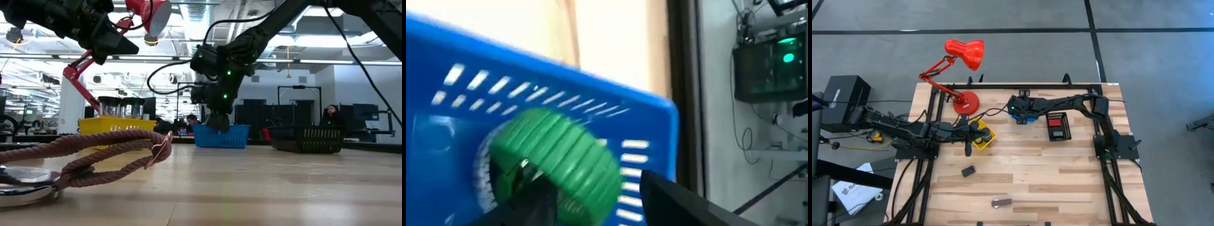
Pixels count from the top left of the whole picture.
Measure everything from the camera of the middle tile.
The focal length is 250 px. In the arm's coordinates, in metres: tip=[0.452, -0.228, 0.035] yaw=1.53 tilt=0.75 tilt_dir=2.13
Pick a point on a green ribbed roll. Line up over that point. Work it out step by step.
Green ribbed roll: pixel (556, 166)
Going straight down, the gripper lands at: (552, 173)
Error right in the picture ~ -0.036 m
Error up in the picture ~ 0.010 m
Picture right, in the arm's axes = (cos(yaw), sin(yaw)) = (cos(1.53), sin(1.53)) = (0.041, 0.999)
Picture up, in the arm's axes = (-sin(yaw), cos(yaw)) = (-0.999, 0.041)
Move = error right * picture right + error up * picture up = -0.036 * (0.041, 0.999) + 0.010 * (-0.999, 0.041) = (-0.011, -0.036) m
Target = tip + move = (0.452, -0.228) + (-0.011, -0.036) = (0.441, -0.264) m
Length of the move = sqrt((-0.011)**2 + (-0.036)**2) = 0.038 m
Lined up to begin with (within 0.02 m)? 0.038 >= 0.02, so no
